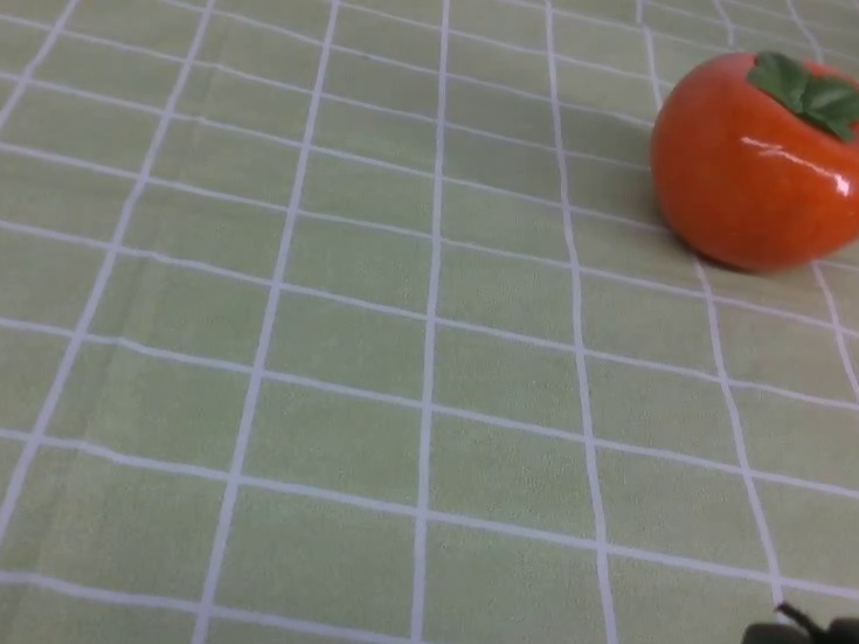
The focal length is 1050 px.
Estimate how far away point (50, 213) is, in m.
0.302
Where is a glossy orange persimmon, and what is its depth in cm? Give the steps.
Pixel: (774, 160)
Edge pixels: (777, 52), (777, 270)
Span in the image = 270 - 52 = 218 px
Real span ≈ 7.5 cm
Distance = focal length * real span / span in the image = 1050 * 7.5 / 218 = 36.1 cm
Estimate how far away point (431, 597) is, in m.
0.238
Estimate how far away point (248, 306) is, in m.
0.294
